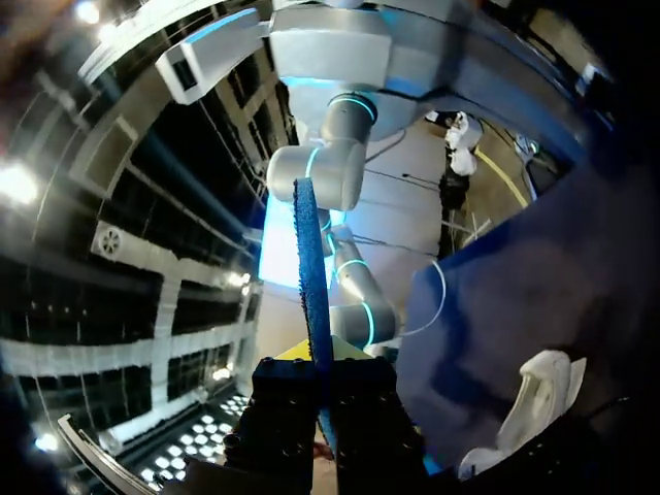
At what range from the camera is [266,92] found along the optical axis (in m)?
5.03

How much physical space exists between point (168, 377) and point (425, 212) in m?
6.24

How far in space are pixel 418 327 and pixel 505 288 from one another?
0.51m

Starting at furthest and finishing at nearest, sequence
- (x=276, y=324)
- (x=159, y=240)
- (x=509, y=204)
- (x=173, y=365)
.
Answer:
(x=173, y=365) → (x=159, y=240) → (x=276, y=324) → (x=509, y=204)

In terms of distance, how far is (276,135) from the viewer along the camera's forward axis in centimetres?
646.3

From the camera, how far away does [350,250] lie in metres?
0.66

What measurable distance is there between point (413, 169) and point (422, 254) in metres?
1.00

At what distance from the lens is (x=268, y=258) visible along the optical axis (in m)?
1.79

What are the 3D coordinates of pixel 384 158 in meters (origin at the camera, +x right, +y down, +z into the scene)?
(0.656, -1.106, 2.342)

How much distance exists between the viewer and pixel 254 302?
23.760 feet

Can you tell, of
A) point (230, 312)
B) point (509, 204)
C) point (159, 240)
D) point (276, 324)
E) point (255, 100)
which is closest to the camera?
point (509, 204)

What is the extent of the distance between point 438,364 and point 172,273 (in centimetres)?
489.2

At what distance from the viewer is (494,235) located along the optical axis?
44.3 centimetres

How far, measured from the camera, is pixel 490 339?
36.4 cm

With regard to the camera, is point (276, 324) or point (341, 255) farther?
point (276, 324)

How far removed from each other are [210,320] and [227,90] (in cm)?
595.5

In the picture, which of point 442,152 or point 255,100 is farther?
point 255,100

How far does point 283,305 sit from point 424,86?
2.21 metres

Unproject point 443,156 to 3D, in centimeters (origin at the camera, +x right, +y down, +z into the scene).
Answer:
(145.5, -121.0, 227.9)

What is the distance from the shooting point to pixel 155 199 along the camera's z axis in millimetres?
3035

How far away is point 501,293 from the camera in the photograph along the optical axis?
0.37 metres

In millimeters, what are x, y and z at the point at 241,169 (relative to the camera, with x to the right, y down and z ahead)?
(-2363, -2263, 5344)

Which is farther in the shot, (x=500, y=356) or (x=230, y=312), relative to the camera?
(x=230, y=312)
